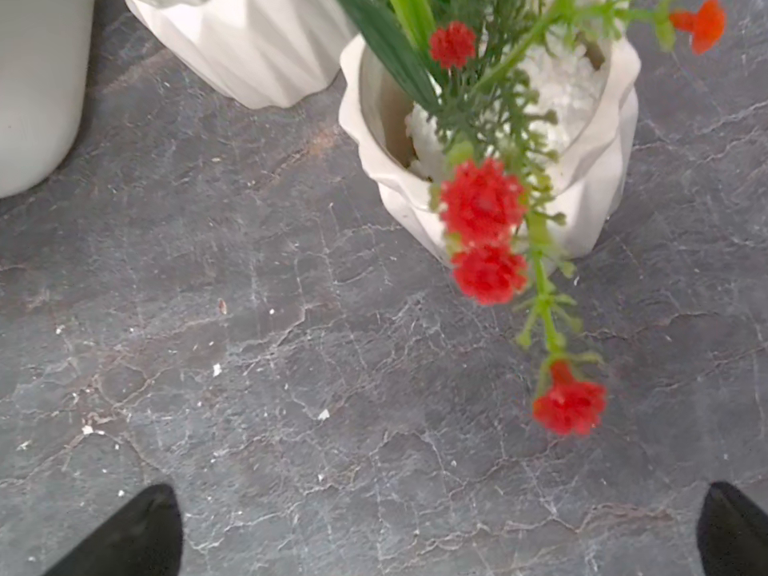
Q1. Is the fingertip distance to the potted gypsophila located at (x=244, y=21) shorter than 90 mm?
A1. nope

Q2. For the white ribbed pot located at (x=372, y=111), give the up-or-down offset from the gripper's boresight in the wrist image. Report lengths in mm.
A2. 45 mm up

Q3. State whether the white ribbed pot located at (x=372, y=111) appears left or right of the gripper.
A3. left

